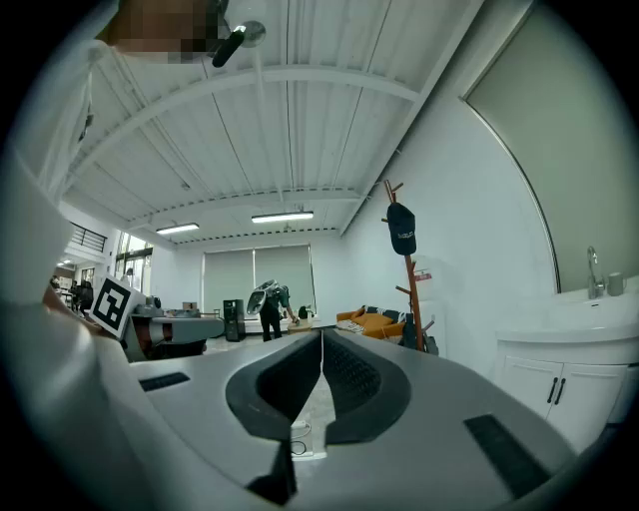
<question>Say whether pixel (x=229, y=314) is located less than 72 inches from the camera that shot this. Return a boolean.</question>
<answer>false</answer>
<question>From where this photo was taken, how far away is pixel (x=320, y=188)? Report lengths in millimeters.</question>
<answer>Maybe 2637 millimeters.</answer>
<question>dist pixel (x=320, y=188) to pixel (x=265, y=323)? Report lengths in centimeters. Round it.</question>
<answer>Close to 269 centimeters.</answer>
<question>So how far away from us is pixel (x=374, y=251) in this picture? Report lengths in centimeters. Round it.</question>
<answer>Approximately 274 centimeters.</answer>
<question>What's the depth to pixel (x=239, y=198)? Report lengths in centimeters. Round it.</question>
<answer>249 centimeters, roughly.</answer>
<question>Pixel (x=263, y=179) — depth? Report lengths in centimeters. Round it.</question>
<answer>About 221 centimeters.</answer>
